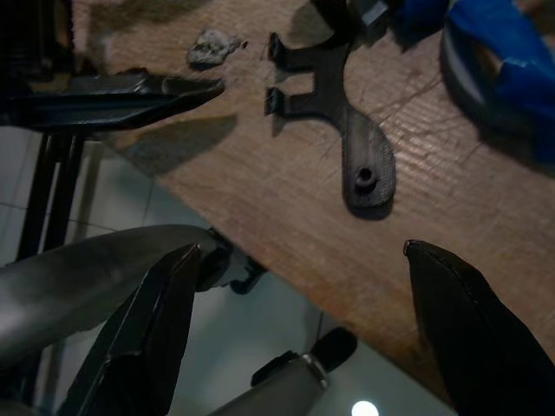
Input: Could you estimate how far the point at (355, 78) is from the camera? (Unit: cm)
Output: It's roughly 15.2 centimeters from the lens.
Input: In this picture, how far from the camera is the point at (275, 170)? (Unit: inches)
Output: It's 6.2 inches away.
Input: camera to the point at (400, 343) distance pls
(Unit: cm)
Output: Approximately 12.5 centimeters.
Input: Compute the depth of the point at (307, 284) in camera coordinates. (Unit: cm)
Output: 14.0 centimeters or so.
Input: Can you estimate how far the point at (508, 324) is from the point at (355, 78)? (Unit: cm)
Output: They're about 11.4 centimeters apart.
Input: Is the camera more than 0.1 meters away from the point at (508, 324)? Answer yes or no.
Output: no
